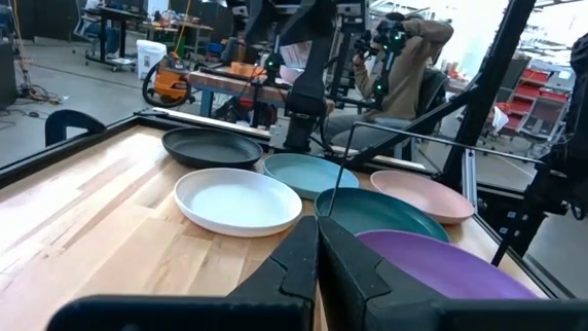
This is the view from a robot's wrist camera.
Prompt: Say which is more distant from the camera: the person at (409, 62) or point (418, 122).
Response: the person at (409, 62)

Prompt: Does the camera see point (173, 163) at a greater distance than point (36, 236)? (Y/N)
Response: Y

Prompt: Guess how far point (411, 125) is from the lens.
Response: 76.1 cm

